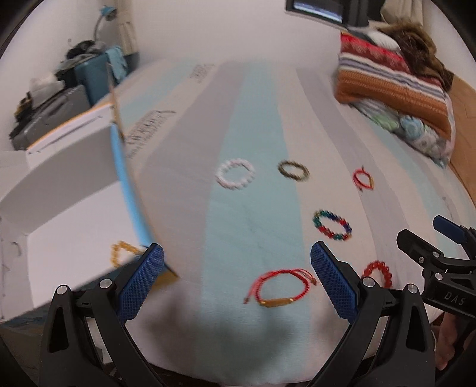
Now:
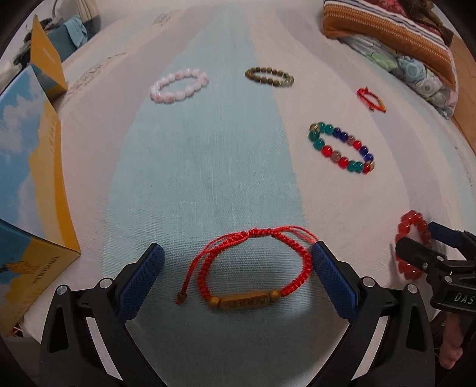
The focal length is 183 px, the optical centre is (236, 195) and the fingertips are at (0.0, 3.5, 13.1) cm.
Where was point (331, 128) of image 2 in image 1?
[327, 213]
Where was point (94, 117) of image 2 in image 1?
[173, 183]
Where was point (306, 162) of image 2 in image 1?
[310, 236]
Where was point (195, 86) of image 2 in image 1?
[248, 178]
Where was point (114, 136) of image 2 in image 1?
[197, 206]
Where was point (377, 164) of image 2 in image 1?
[354, 233]
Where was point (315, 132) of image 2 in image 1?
[317, 216]
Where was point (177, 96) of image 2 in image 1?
[237, 185]
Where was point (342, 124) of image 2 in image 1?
[335, 208]
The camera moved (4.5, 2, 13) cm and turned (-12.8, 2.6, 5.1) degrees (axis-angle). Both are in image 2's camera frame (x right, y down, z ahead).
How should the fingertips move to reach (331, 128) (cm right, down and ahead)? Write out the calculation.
Same point in image 1: (327, 213)
Lens distortion: too large to triangulate
Depth by eye ≈ 15.5 cm
Right of the camera ≈ 9.4 cm
Down from the camera ≈ -6.7 cm
Offset = (right, down, depth) - fingertips = (9.4, -6.7, 15.5) - (0.0, 3.5, 13.1) = (9.4, -10.2, 2.4) cm
Is that point where the fingertips would close? no
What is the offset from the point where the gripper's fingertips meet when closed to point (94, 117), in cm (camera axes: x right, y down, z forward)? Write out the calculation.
Same point in image 1: (173, 183)
Lens distortion: too large to triangulate
Depth by eye ≈ 16.1 cm
Right of the camera ≈ -17.7 cm
Down from the camera ≈ -9.8 cm
Offset = (right, down, depth) - fingertips = (-17.7, -9.8, 16.1) - (0.0, 3.5, 13.1) = (-17.7, -13.3, 3.0) cm
Is that point where the fingertips would close? no
